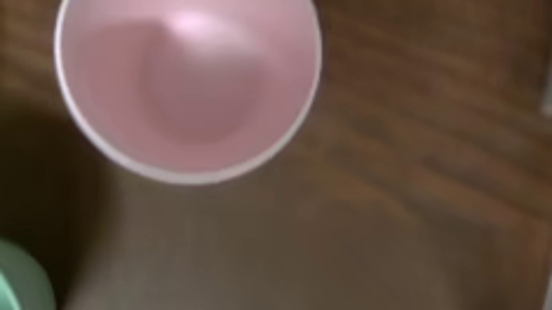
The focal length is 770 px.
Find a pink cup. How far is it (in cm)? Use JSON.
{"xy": [191, 52], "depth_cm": 30.2}
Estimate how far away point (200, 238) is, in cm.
30.9
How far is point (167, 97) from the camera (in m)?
0.303
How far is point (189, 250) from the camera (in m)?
0.310
